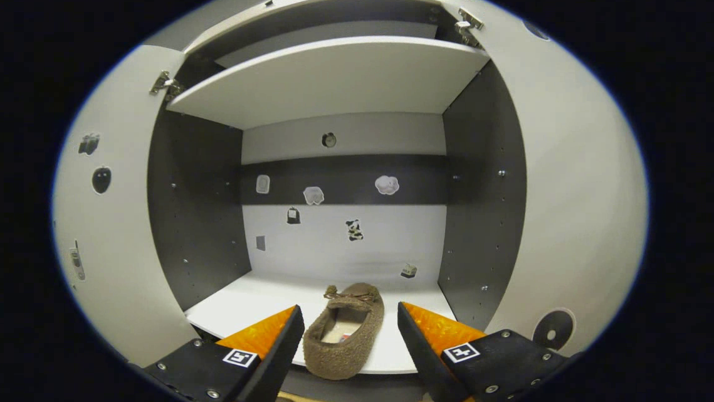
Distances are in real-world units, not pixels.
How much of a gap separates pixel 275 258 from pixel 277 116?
410 millimetres

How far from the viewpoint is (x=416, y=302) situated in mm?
362

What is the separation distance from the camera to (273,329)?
92 mm

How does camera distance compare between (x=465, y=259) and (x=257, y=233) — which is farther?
(x=257, y=233)

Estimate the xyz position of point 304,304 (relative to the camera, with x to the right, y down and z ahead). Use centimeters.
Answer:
(-10.7, 24.4, 35.5)

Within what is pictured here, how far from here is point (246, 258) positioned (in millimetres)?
486

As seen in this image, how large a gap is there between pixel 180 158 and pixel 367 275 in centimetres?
51.2

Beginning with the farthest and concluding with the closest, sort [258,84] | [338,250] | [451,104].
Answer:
[338,250] → [451,104] → [258,84]

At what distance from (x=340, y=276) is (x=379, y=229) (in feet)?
0.559

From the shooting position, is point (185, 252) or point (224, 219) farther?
point (224, 219)

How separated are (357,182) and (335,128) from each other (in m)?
0.154

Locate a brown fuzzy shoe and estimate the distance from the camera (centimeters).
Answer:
[345, 342], 15.4 centimeters

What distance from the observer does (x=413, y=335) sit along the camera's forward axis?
0.093m

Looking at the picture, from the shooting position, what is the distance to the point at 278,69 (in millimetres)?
204

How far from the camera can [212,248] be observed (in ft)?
1.164

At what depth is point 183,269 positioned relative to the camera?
0.254 metres

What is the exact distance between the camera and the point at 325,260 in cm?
47.3

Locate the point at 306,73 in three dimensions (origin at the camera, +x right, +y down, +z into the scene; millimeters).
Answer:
(-71, -215, 232)
